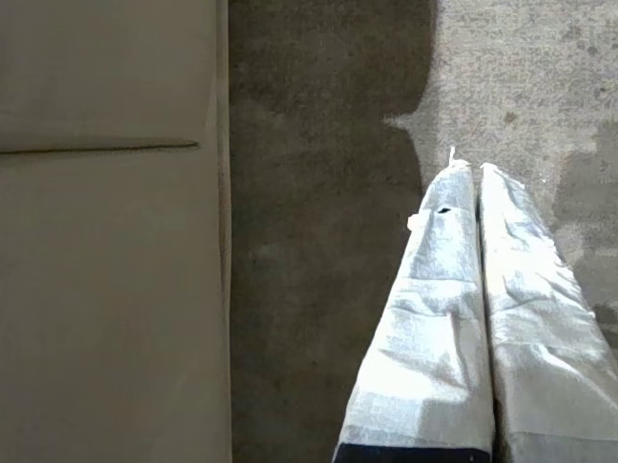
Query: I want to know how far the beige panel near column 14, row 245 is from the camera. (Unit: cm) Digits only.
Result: 21.0
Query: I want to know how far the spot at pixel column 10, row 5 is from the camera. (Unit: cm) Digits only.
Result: 19.1
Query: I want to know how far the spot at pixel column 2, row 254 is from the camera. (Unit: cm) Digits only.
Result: 20.4
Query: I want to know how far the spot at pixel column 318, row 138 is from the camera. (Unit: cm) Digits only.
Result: 53.7
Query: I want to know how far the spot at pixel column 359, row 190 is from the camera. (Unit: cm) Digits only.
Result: 53.6
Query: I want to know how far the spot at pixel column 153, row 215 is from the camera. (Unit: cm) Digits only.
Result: 30.7
